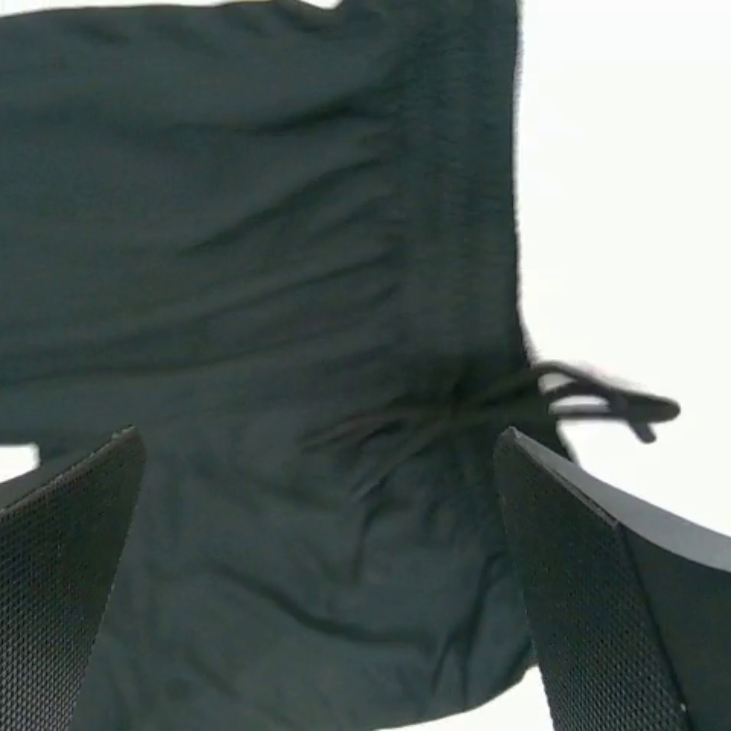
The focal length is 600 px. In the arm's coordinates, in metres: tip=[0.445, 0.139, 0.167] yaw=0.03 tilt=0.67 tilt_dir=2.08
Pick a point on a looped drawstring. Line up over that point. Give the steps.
Looped drawstring: pixel (513, 399)
Where the gripper would land: (436, 323)
Error right in the picture ~ 0.038 m
Error up in the picture ~ -0.033 m
Picture right, in the arm's axes = (cos(yaw), sin(yaw)) = (cos(0.03), sin(0.03)) = (1.000, 0.030)
Picture up, in the arm's axes = (-sin(yaw), cos(yaw)) = (-0.030, 1.000)
Move = error right * picture right + error up * picture up = 0.038 * (1.000, 0.030) + (-0.033) * (-0.030, 1.000) = (0.039, -0.032) m
Goal = tip + move = (0.445, 0.139) + (0.039, -0.032) = (0.484, 0.107) m
Length of the move = sqrt(0.039**2 + (-0.032)**2) = 0.050 m
Lined up before moving (within 0.02 m)? 0.050 >= 0.02, so no
